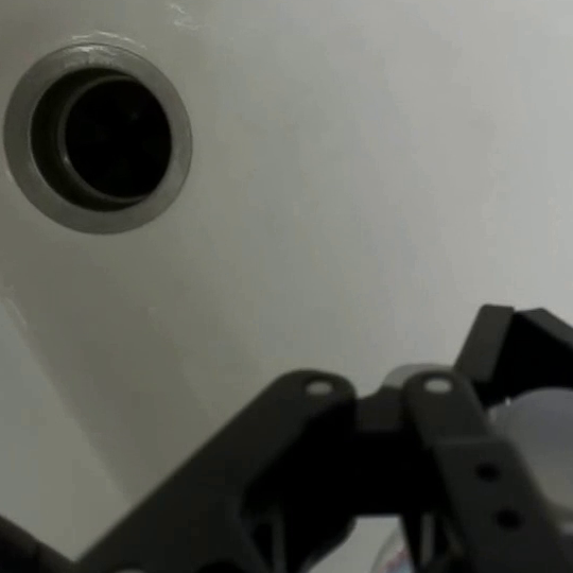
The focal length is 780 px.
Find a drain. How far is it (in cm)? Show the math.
Position in the image: (99, 124)
Endpoints: (97, 44), (97, 232)
Size in the image = 232 - 44 = 188 px
Real size ≈ 11.3 cm
Depth = focal length × real size / size in the image = 780 × 11.3 / 188 = 46.9 cm
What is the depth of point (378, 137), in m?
0.461
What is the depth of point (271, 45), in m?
0.455
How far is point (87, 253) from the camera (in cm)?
48.4
